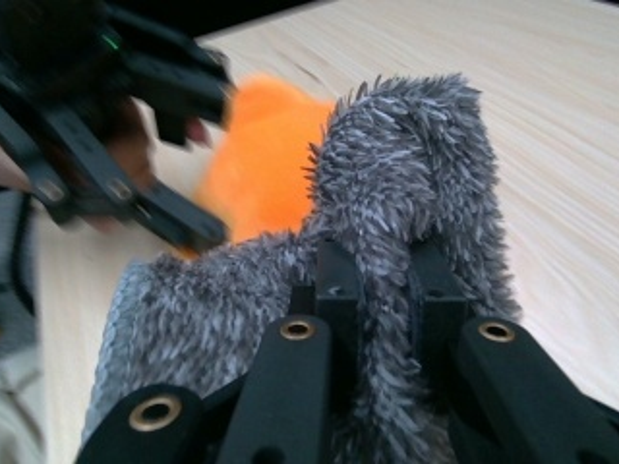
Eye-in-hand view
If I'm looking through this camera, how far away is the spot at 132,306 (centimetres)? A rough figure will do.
9 cm.
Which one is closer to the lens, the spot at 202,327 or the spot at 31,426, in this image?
The spot at 202,327.
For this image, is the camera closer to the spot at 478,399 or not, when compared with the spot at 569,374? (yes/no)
Yes.
